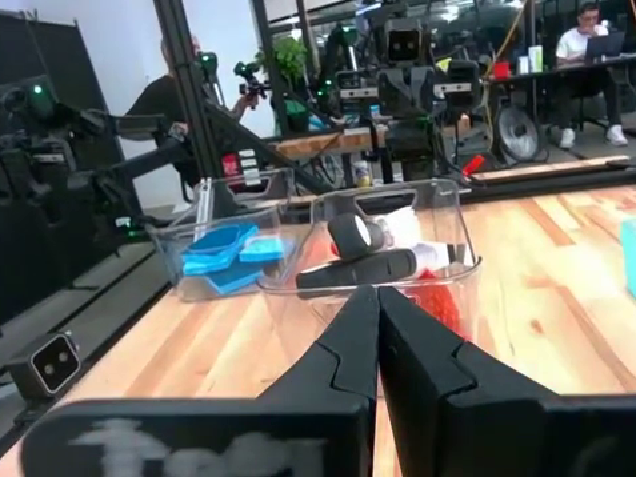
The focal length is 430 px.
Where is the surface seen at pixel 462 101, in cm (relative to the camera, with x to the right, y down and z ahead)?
(19.5, -18.4, 57.2)

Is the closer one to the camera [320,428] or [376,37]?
[320,428]

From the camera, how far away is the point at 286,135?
1.918 meters

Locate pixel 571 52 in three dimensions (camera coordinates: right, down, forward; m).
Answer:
(2.281, -1.674, 3.723)

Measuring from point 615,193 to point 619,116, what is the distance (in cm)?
419.8

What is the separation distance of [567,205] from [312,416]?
0.694 metres

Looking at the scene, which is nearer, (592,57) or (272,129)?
(272,129)

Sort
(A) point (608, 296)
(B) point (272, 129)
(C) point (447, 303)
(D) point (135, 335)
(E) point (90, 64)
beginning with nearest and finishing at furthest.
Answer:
1. (C) point (447, 303)
2. (A) point (608, 296)
3. (D) point (135, 335)
4. (B) point (272, 129)
5. (E) point (90, 64)

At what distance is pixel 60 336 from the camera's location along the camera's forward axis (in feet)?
1.415

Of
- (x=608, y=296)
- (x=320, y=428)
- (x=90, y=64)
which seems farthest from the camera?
(x=90, y=64)

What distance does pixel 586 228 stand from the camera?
540 mm

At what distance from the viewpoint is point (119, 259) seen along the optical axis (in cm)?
345.9

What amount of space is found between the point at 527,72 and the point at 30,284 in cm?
412.1

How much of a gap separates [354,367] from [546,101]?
4.666 meters

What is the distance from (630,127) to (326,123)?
3840mm

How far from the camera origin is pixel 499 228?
592 millimetres

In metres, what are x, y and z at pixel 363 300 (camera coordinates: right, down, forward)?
(0.010, 0.014, 0.095)

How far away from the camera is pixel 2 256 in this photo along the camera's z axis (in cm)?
266.5

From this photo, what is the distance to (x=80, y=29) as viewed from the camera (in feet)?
11.522

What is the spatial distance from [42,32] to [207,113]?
3220 mm

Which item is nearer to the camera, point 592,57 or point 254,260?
point 254,260

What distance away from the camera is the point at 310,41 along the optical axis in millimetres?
1836

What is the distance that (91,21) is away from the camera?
3.530 metres
